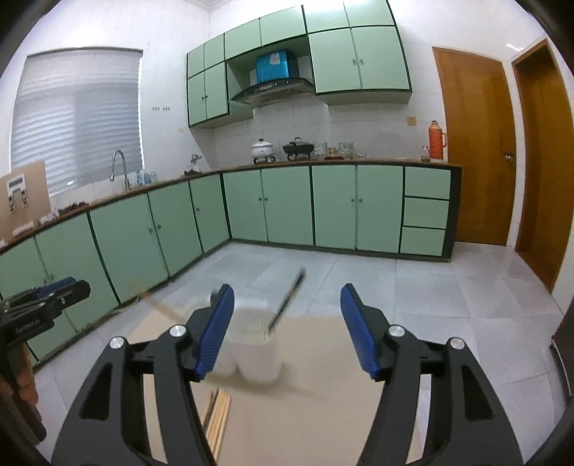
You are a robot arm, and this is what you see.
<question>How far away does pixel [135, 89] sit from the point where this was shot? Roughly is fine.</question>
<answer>Roughly 1.5m.</answer>
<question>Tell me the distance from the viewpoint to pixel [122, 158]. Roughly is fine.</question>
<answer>Roughly 1.5m.</answer>
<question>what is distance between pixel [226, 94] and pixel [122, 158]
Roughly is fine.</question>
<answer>Roughly 1.2m.</answer>
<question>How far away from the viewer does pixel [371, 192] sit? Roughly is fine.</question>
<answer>Roughly 1.6m.</answer>
